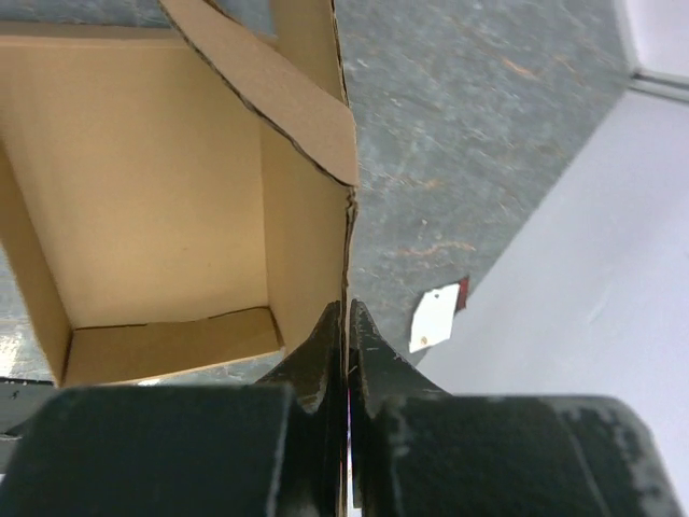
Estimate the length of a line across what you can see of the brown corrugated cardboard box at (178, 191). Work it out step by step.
Actual size ≈ 26.9 cm
Opposite edges: (155, 29), (204, 366)
Apparent size = √((204 − 155)² + (366 − 29)²) = 341 px
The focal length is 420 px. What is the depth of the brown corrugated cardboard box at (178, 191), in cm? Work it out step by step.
Depth = focal length × actual size / apparent size = 420 × 26.9 / 341 = 33.1 cm
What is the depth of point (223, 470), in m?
0.030
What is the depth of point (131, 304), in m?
0.378
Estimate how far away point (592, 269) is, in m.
0.669
